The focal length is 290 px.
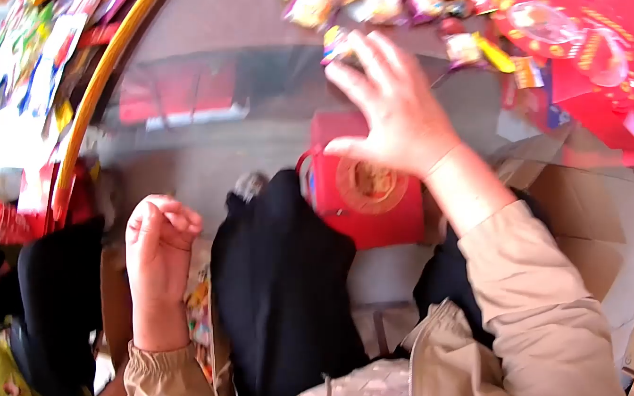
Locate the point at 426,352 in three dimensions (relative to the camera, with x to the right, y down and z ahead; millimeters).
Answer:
(119, 173, 275)

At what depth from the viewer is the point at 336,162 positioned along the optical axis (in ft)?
1.703

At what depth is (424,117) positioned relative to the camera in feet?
0.903

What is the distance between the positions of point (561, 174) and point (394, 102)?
28.46 inches

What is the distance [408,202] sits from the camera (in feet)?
1.744

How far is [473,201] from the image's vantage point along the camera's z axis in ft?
0.840

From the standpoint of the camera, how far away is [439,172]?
28.2 centimetres

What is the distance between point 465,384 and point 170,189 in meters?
0.817

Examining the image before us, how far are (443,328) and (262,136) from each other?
679 millimetres

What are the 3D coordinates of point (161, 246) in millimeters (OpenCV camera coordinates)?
(-172, 50, 284)

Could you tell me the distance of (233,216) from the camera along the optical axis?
0.322 meters

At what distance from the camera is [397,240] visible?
0.539m

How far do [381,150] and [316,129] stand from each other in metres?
0.257

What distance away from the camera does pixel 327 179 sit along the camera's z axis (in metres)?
0.516

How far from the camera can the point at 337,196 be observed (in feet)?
1.691

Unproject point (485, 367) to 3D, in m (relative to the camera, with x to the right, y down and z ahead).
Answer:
(0.179, 0.183, 0.236)
